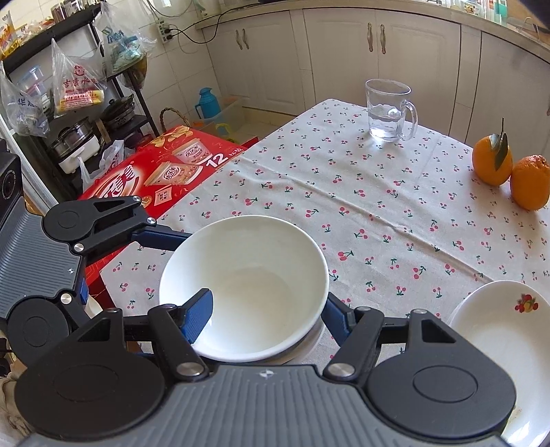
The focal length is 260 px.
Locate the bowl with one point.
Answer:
[248, 285]

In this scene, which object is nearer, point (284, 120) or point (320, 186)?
point (320, 186)

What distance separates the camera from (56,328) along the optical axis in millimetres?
95

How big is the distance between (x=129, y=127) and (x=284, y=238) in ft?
4.475

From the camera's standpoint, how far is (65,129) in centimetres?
96.3

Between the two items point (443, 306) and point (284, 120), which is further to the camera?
point (284, 120)

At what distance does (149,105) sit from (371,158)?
1558 millimetres

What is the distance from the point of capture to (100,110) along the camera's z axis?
3.674 feet

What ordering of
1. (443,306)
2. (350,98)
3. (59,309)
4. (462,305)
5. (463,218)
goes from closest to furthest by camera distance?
1. (59,309)
2. (462,305)
3. (443,306)
4. (463,218)
5. (350,98)

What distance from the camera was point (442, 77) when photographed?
703mm

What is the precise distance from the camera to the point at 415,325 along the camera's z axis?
0.076m

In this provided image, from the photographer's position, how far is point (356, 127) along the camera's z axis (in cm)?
43.7

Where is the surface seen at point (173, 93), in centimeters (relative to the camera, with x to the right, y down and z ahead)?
(-63.3, -97.4, 146.3)

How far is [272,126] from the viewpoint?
5.348ft

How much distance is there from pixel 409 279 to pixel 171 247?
9.10 inches

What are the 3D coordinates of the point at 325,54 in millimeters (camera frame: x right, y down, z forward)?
(287, -896, 1010)

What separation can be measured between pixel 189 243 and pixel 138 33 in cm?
120.0

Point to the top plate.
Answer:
[498,326]

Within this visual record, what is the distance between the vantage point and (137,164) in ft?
1.828
